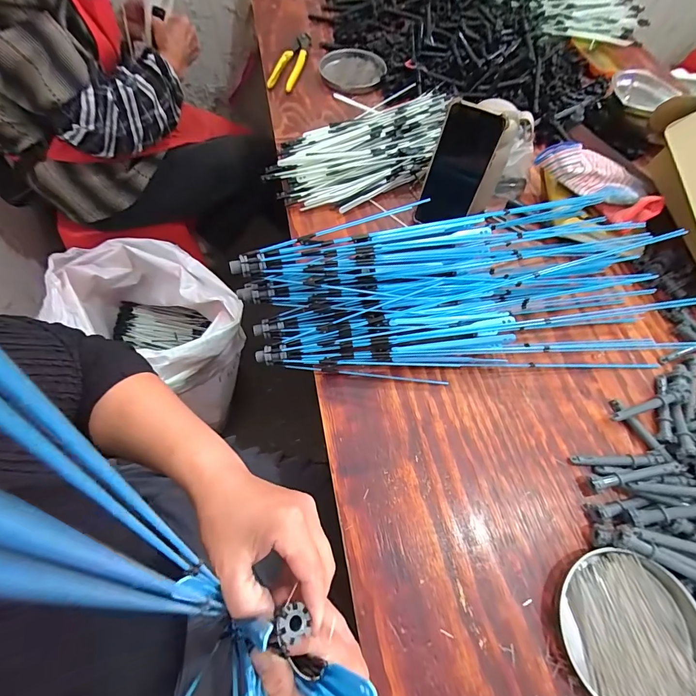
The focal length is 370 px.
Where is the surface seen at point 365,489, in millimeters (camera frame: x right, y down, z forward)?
(19, 152, 400)

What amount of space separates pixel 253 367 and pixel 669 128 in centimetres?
107.9

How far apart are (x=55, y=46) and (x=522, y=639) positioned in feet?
3.108

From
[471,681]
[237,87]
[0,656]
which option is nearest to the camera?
[0,656]

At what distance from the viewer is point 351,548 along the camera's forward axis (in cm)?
37.3

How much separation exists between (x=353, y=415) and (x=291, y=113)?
580 mm

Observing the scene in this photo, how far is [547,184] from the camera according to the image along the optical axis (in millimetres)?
647

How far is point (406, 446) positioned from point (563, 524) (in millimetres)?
182

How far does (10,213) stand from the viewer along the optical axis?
0.888 metres

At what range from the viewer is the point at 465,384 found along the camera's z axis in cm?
46.1

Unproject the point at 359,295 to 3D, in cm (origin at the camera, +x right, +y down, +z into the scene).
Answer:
(1.4, -6.3, 44.3)

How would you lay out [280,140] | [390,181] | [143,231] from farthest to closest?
[143,231], [280,140], [390,181]

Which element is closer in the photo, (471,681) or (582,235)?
(471,681)

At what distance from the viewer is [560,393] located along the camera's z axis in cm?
46.2

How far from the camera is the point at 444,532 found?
38.5 centimetres

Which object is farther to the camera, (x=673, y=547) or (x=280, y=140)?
(x=280, y=140)

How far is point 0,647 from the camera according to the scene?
16.9 cm

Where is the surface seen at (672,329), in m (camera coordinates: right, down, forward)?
(0.448, -0.026, 0.513)

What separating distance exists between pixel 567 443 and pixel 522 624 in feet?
0.634

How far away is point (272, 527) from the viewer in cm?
23.7

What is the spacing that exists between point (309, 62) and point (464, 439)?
2.671ft

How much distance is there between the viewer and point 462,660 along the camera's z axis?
33.7 cm

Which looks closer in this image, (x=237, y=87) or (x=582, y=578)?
(x=582, y=578)
